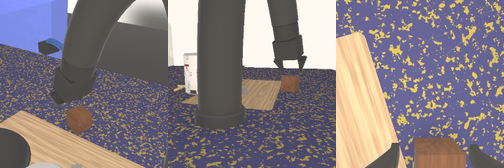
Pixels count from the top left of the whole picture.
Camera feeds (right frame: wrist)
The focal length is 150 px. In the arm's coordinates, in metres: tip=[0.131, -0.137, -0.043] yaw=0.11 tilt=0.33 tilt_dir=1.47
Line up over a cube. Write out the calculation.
Cube: pixel (438, 153)
Going straight down, the gripper lands at: (425, 129)
Gap right in the picture ≈ 0.007 m
Gap up in the picture ≈ -0.009 m
Picture right, in the arm's axes = (cos(yaw), sin(yaw)) = (cos(0.11), sin(0.11)) = (0.994, 0.110)
Picture up, in the arm's axes = (-sin(yaw), cos(yaw)) = (-0.110, 0.994)
Move = gap right · picture right + gap up · picture up = 0.007 · (0.994, 0.110) + (-0.009) · (-0.110, 0.994) = (0.008, -0.008) m
Target = tip + move = (0.131, -0.137) + (0.008, -0.008) = (0.139, -0.145) m
Distance to move = √(0.008² + (-0.008)²) = 0.011 m
Lined up already (within 0.02 m)? 0.011 < 0.02, so yes
